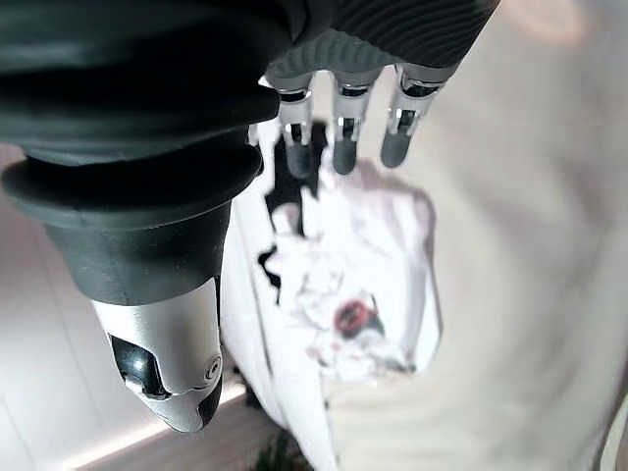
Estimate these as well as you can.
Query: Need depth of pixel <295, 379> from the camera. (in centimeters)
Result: roughly 76.1 cm
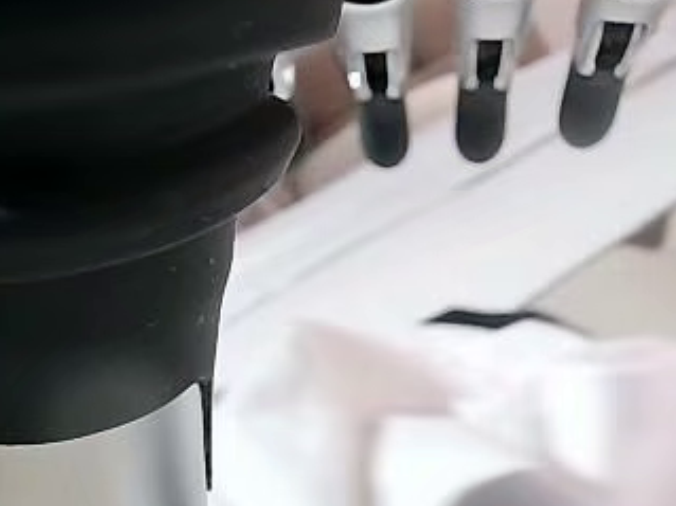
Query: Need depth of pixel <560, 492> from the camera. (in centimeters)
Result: roughly 20.7 cm
